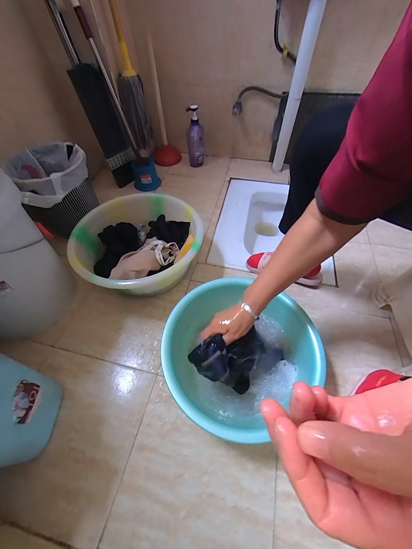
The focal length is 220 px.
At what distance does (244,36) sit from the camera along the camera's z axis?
791mm

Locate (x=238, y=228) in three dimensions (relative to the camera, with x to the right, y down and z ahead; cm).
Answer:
(12.8, -18.0, 86.4)

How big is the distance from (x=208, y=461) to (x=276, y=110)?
1245mm

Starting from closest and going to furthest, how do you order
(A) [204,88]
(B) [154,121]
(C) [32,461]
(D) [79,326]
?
(C) [32,461] < (D) [79,326] < (A) [204,88] < (B) [154,121]

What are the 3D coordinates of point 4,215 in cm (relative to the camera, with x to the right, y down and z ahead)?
(-40.9, -12.0, 44.6)

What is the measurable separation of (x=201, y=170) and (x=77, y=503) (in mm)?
1202

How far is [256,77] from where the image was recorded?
877 millimetres

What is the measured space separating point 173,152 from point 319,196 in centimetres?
91.2

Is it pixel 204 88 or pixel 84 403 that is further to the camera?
pixel 204 88

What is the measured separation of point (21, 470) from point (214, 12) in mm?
1313

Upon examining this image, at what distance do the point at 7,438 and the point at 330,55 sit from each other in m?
1.357

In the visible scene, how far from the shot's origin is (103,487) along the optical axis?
43.0 centimetres

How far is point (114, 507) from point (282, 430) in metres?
0.510

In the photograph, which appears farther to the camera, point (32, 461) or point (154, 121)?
point (154, 121)

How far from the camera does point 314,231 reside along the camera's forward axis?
0.365 m

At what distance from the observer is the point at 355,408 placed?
14.8cm

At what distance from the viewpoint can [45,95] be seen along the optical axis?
30.07 inches

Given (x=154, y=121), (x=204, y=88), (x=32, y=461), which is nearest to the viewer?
(x=32, y=461)

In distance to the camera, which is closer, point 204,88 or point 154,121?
point 204,88

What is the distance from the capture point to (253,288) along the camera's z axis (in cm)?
43.5

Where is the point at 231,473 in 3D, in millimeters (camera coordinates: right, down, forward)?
(51, 404, 444)

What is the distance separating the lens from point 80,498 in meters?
0.420

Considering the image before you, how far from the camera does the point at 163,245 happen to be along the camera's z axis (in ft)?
2.285
